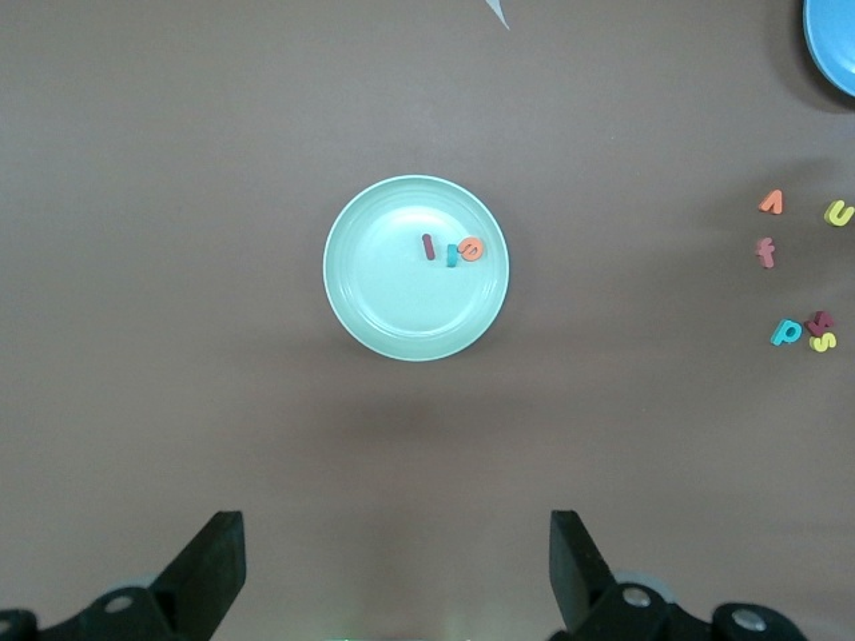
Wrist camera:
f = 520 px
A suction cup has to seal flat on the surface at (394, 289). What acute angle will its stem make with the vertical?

1 degree

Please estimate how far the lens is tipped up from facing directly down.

11 degrees

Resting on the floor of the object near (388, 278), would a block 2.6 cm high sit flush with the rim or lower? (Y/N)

N

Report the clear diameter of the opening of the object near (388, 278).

18.6 cm

